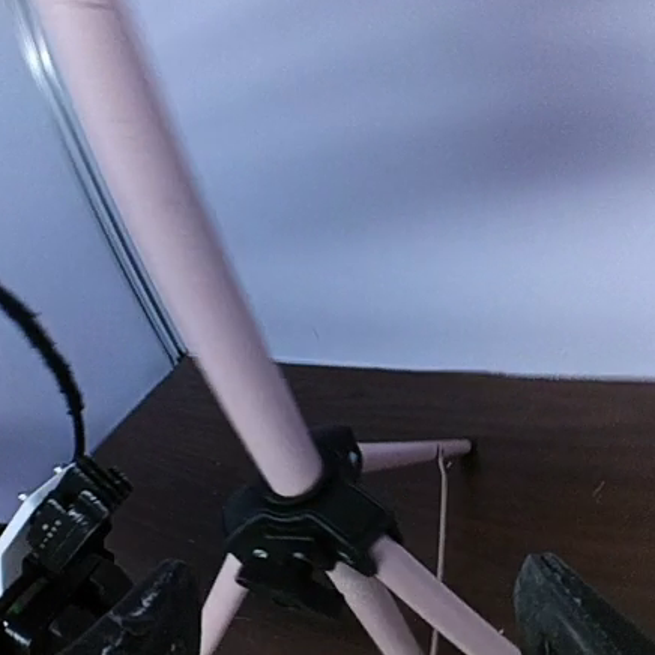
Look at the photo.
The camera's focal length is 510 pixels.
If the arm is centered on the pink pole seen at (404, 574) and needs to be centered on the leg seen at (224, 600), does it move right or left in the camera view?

left

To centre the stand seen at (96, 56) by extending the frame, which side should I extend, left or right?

left

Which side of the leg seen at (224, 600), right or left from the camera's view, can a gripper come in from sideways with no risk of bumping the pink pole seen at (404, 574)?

left

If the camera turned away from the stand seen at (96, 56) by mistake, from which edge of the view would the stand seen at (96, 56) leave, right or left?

left

